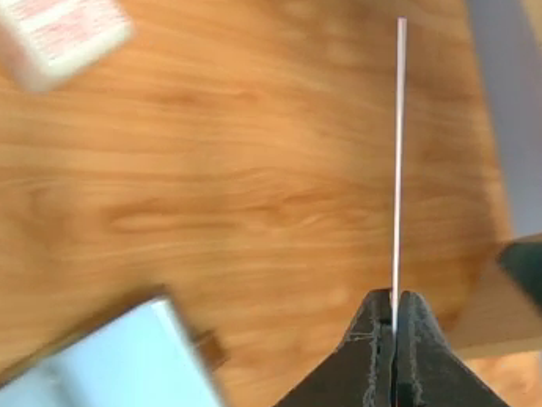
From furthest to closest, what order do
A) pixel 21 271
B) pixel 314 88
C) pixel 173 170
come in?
pixel 314 88 → pixel 173 170 → pixel 21 271

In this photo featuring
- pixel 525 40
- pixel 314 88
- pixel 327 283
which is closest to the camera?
pixel 327 283

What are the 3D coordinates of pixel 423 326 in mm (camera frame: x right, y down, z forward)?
(27, 21, 116)

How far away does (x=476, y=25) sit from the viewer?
0.875m

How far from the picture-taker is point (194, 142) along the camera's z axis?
476 millimetres

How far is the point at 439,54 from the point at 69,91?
48.2 centimetres

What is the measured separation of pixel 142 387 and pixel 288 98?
10.73 inches

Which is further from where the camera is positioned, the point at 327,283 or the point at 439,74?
the point at 439,74

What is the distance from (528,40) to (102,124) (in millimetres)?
609

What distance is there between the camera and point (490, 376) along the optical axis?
68.7 cm

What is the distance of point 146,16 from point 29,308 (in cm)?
21.0

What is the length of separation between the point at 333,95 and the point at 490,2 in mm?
387

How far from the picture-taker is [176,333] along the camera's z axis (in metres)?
0.389

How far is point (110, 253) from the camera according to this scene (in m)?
0.411

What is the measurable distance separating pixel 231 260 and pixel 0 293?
0.154 meters

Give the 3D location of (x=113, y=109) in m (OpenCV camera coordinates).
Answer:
(-0.092, -0.057, 0.437)

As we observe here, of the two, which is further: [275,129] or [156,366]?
[275,129]

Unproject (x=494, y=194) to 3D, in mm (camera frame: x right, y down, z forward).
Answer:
(271, -12, 795)

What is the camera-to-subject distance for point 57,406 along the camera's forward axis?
355 millimetres

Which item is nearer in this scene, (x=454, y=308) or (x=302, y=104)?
(x=302, y=104)

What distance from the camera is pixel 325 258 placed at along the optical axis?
0.542 meters

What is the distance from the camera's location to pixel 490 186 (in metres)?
0.791

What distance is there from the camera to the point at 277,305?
49.2 cm
